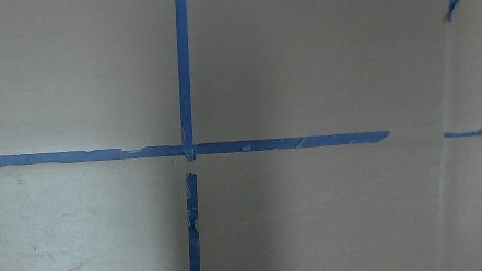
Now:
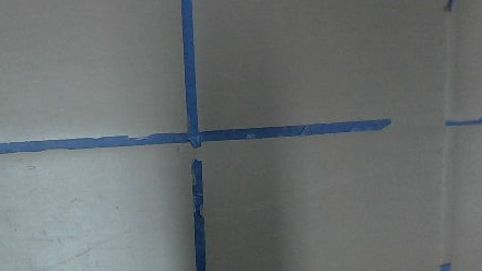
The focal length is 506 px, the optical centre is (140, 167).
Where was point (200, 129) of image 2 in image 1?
[195, 142]
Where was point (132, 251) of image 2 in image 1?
[125, 266]
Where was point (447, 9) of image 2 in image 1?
[447, 19]
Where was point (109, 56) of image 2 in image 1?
[101, 67]
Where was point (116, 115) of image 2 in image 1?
[108, 127]
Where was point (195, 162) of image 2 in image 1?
[189, 175]
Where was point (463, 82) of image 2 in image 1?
[462, 94]
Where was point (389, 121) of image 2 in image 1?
[387, 133]
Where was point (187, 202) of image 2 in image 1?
[181, 216]
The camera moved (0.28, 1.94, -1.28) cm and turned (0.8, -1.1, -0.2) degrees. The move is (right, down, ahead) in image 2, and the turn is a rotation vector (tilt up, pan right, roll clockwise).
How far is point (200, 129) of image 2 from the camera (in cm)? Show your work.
Match in image 1: (195, 142)
Lens distortion: small
With the camera's turn undone = (195, 142) rotated by (-0.8, 1.1, 0.2) degrees = (205, 149)
Disparity in y = 149 - 129 = 20 px
Pixels from centre = 149 - 167 = -18 px
Depth = (focal length * move down - pixels from centre * move ahead) / disparity = (506 * 1.94 - (-18) * (-1.28)) / 20 = (981.64 - 23.04) / 20 = 958.6 / 20 = 47.9 cm
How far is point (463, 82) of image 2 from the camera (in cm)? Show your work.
Match in image 1: (462, 94)
Lens distortion: small
With the camera's turn undone = (462, 94) rotated by (-0.8, 1.1, 0.2) degrees = (475, 101)
Disparity in y = 101 - 82 = 19 px
Pixels from centre = 101 - 167 = -66 px
Depth = (focal length * move down - pixels from centre * move ahead) / disparity = (506 * 1.94 - (-66) * (-1.28)) / 19 = (981.64 - 84.48) / 19 = 897.16 / 19 = 47.2 cm
